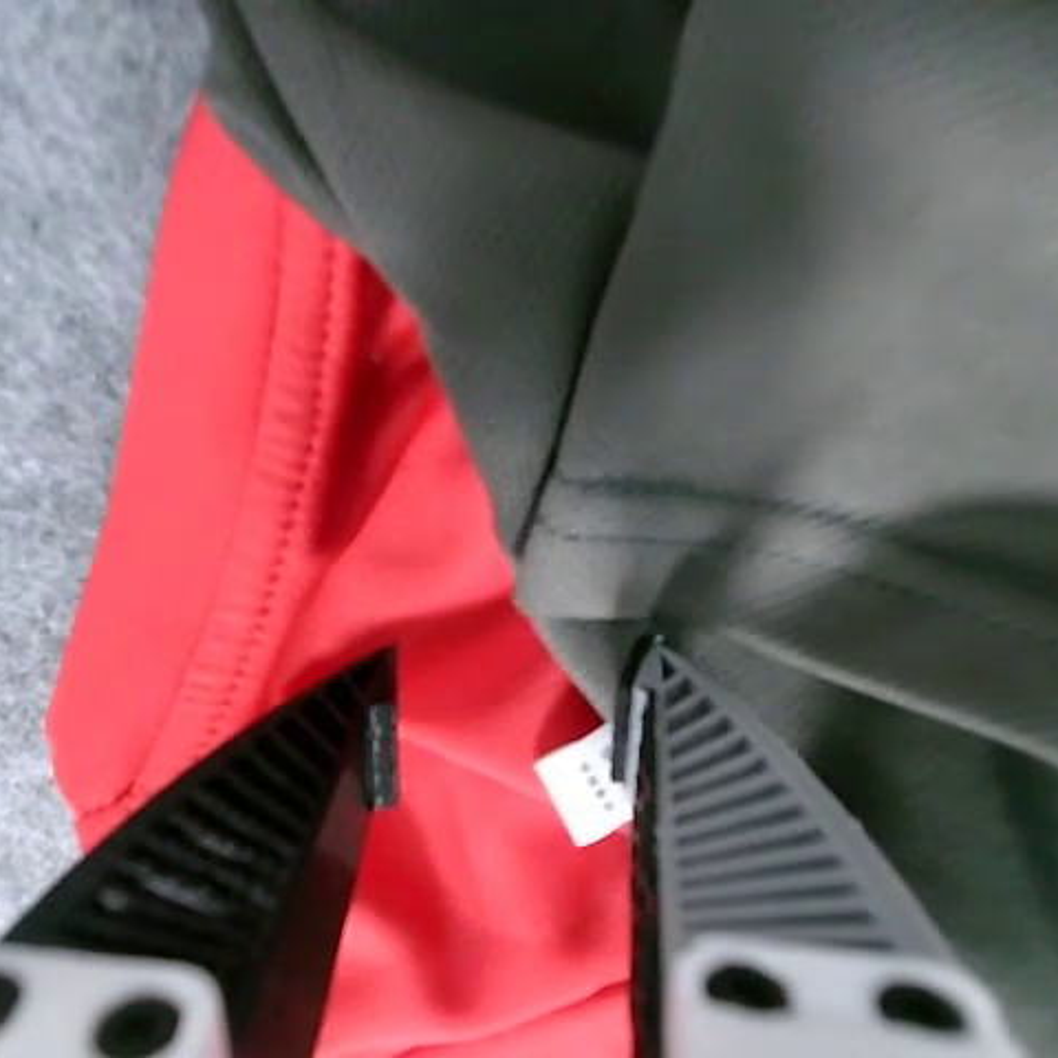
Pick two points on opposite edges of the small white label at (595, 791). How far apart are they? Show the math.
True size ≈ 1.5 cm
Endpoints: (570, 744), (617, 832)
Size in pixels = sqrt((617 - 570)^2 + (832 - 744)^2) = 100 px
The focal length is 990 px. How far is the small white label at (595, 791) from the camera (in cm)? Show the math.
Depth = focal length * true size / size in pixels = 990 * 1.5 / 100 = 14.8 cm
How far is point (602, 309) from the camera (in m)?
0.117
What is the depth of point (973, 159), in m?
0.105
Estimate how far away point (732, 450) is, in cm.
12.1
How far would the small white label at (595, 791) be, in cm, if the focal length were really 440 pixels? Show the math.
Depth = focal length * true size / size in pixels = 440 * 1.5 / 100 = 6.6 cm
